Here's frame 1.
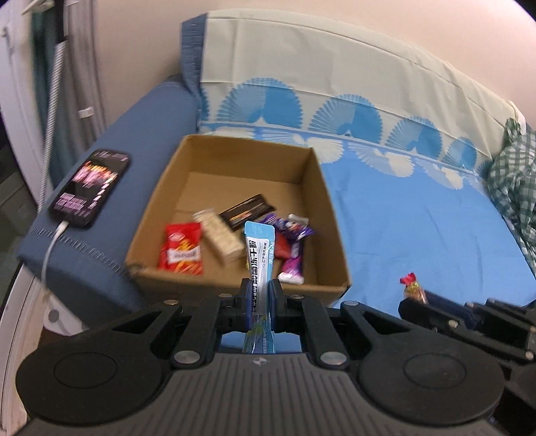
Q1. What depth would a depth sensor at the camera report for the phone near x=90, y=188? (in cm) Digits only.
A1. 29.1

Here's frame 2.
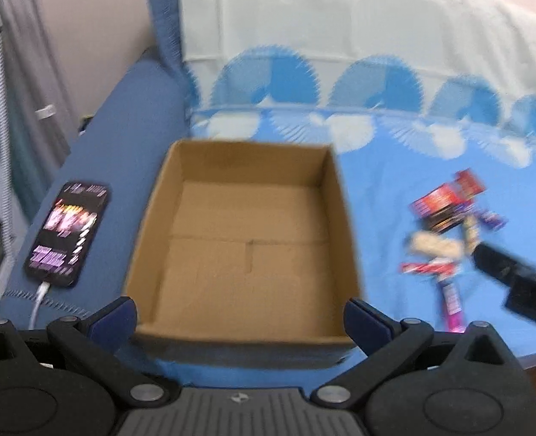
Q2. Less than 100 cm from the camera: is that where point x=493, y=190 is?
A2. Yes

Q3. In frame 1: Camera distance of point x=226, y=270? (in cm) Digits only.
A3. 40.5

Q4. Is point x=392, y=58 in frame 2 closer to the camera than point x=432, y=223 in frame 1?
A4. No

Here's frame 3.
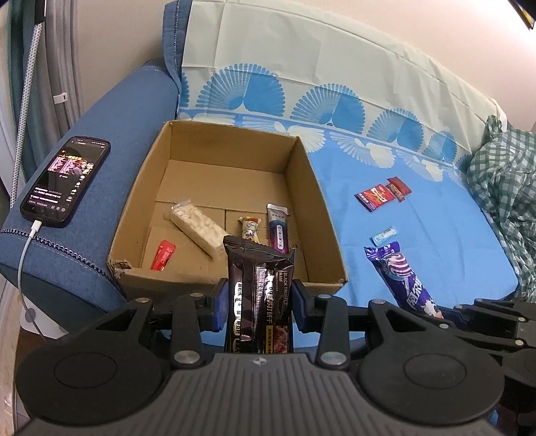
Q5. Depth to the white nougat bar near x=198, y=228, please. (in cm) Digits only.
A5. 38.5

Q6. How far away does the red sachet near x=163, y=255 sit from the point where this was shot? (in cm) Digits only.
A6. 36.1

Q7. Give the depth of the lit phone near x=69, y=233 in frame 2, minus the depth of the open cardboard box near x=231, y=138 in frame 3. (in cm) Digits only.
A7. -15.6

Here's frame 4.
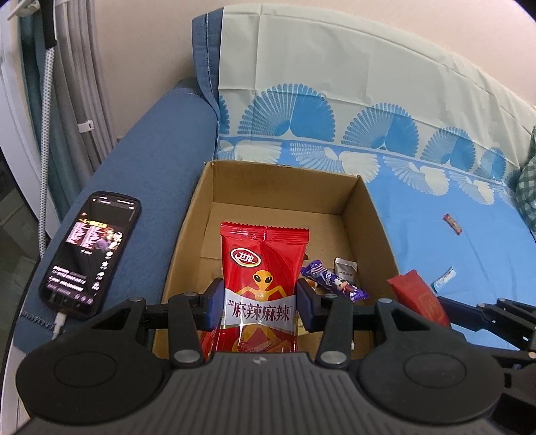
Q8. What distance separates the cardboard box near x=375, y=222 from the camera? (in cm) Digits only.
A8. 36.7

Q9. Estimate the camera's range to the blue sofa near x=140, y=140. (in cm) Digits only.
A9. 40.2

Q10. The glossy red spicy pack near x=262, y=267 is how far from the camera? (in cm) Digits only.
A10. 16.1

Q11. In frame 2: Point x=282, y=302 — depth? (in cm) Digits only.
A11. 45.3

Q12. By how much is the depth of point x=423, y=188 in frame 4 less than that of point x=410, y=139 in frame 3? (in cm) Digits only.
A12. 20.0

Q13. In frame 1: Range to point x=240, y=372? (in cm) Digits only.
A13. 5.4

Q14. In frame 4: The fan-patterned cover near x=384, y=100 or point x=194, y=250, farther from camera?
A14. fan-patterned cover near x=384, y=100

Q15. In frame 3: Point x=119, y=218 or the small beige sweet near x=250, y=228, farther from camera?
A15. small beige sweet near x=250, y=228

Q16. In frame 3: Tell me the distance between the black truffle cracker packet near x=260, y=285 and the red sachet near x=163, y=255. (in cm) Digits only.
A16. 26.1

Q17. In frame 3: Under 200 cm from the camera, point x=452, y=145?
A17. Yes

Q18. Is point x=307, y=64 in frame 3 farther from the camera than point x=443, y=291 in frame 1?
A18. Yes

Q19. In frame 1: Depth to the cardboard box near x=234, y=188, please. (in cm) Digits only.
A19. 55.4

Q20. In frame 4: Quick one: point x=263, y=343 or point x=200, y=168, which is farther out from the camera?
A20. point x=200, y=168

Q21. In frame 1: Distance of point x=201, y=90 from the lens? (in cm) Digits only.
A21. 67.6

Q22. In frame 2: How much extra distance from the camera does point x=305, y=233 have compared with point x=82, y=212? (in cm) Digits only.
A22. 17.5

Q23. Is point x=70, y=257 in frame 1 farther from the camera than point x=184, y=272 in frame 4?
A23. No

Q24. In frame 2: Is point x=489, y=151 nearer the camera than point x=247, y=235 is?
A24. No

